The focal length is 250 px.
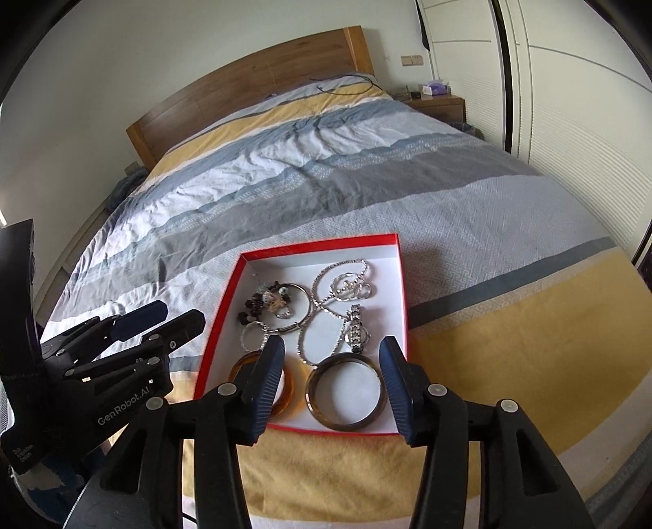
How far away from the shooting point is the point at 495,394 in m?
0.163

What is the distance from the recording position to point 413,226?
1.023 ft

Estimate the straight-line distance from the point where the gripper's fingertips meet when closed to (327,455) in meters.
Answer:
0.120

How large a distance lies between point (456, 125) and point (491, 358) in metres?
1.596

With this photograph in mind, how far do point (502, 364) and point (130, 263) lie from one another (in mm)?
790

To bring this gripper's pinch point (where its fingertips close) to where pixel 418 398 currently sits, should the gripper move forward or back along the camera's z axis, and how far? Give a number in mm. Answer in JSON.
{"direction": "back", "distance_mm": 56}

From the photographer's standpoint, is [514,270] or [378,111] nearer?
[514,270]

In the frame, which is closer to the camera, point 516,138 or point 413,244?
point 413,244

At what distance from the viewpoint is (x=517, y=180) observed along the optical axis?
31.9 centimetres

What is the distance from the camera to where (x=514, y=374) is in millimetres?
166

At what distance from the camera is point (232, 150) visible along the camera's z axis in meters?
0.917

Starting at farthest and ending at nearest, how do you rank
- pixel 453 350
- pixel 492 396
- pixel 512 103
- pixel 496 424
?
1. pixel 512 103
2. pixel 453 350
3. pixel 492 396
4. pixel 496 424

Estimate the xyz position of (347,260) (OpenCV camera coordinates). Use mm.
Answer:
(19, -21, 304)

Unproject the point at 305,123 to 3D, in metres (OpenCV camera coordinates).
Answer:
(-0.112, -0.652, 0.914)

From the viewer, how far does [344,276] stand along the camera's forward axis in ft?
0.965

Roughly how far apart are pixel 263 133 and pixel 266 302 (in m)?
0.994

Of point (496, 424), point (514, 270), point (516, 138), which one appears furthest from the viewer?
point (516, 138)

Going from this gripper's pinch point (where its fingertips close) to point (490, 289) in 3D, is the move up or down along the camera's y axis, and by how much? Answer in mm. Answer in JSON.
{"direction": "up", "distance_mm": 24}

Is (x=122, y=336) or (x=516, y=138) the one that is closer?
(x=122, y=336)

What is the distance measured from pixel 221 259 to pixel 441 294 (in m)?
0.332

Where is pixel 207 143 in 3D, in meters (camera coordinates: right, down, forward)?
(-0.689, -0.746, 1.124)

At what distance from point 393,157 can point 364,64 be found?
1364mm

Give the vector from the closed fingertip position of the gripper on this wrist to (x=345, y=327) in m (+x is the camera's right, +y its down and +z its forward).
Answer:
(0.013, 0.015, 0.126)

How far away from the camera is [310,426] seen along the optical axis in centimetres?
19.7

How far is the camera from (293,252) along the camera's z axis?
307 millimetres

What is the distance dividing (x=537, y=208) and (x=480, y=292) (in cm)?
19.9

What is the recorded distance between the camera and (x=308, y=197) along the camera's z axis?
428mm
